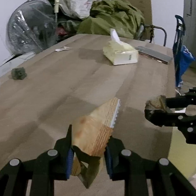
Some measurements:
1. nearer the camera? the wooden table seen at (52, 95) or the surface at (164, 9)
the wooden table seen at (52, 95)
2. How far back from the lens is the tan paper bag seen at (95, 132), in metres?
approximately 0.093 metres
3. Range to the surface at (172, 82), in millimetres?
approximately 339 millimetres
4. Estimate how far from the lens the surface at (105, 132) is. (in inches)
approximately 3.8 inches
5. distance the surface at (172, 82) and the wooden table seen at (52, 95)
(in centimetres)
approximately 34.6 centimetres
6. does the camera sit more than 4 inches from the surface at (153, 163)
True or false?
false
